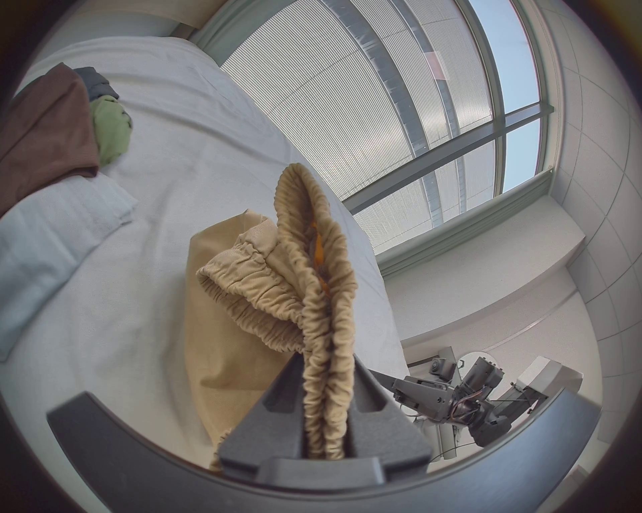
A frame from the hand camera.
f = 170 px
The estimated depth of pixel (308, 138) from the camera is 1.0 m.
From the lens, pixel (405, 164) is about 1.2 m away.
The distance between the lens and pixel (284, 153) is 0.7 m.
